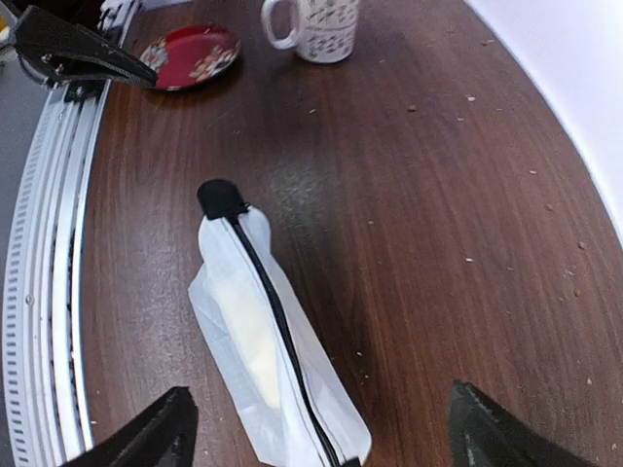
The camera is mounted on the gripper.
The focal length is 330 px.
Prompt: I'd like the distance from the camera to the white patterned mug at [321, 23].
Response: approximately 35.8 centimeters

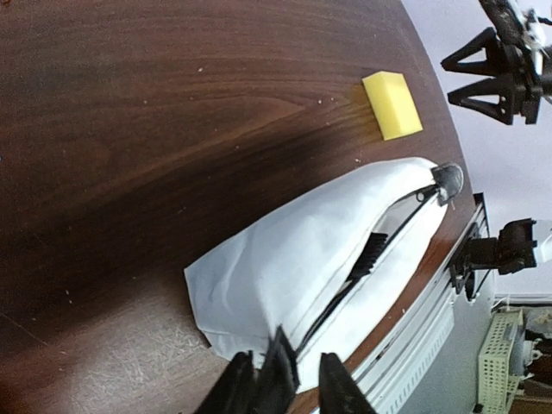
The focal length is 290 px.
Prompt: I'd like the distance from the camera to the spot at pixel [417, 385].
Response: approximately 34.8 centimeters

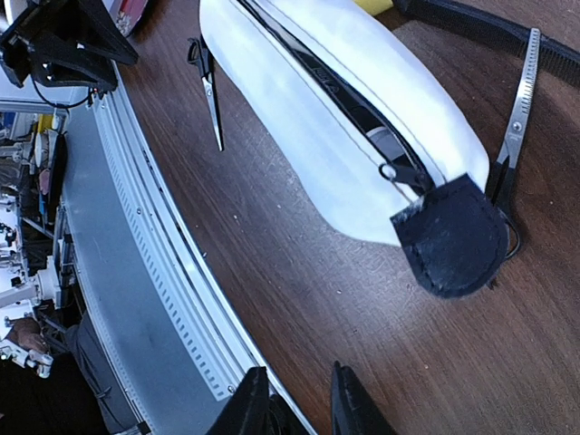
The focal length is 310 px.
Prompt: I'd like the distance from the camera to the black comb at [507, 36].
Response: approximately 14.0 centimeters

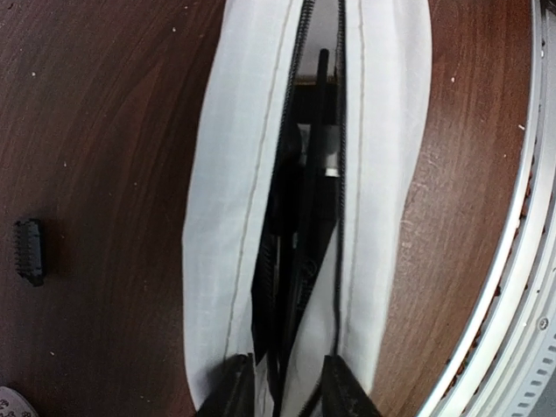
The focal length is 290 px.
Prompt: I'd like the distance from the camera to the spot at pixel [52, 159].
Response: approximately 18.7 centimeters

